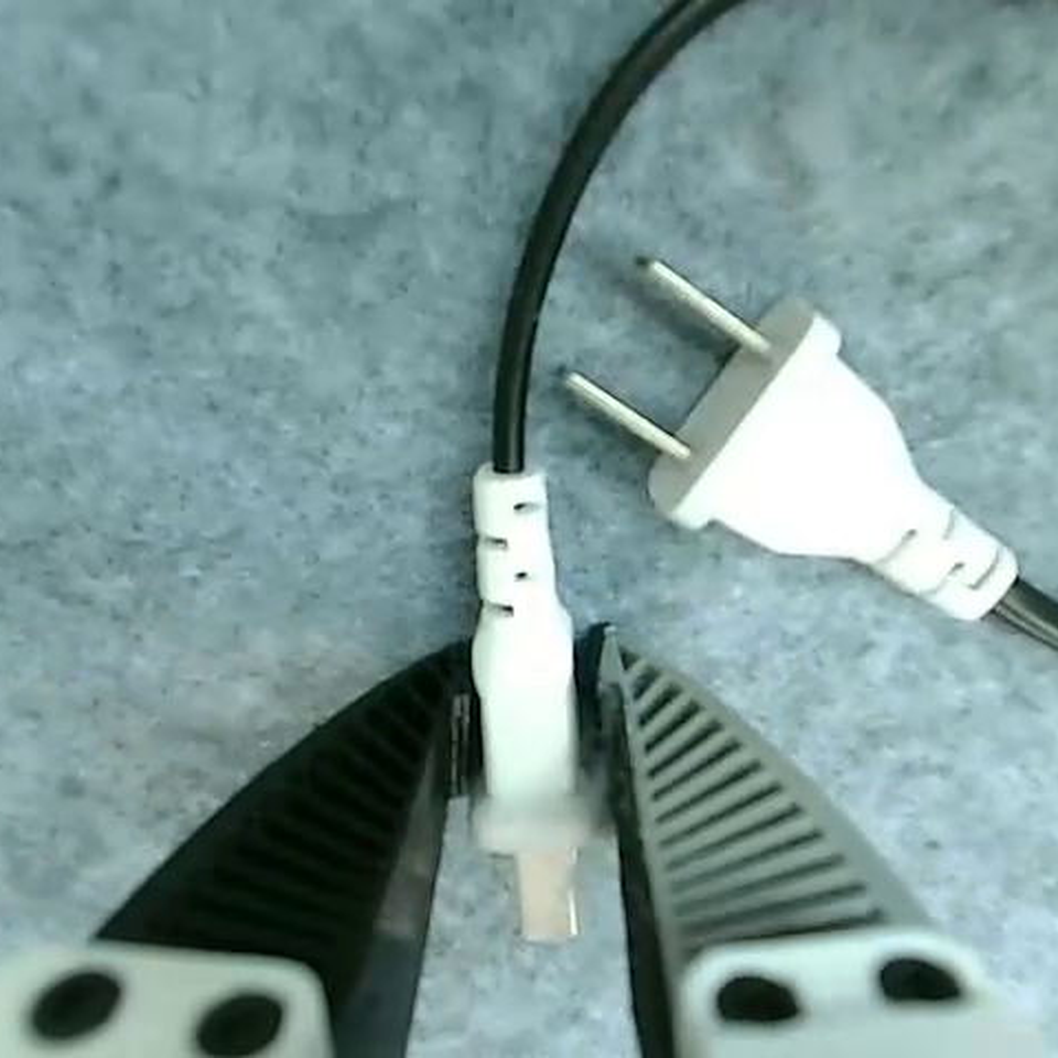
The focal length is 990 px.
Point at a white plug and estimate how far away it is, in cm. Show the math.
Position in the image: (532, 805)
Edge pixels: (482, 704), (576, 703)
Apparent size = sqrt((576 - 482)**2 + (704 - 703)**2) = 94 px
Actual size ~ 1.1 cm
Depth = focal length * actual size / apparent size = 990 * 1.1 / 94 = 11.6 cm
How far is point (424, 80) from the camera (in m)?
0.101
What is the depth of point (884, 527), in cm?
11.2
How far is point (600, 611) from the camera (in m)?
0.126
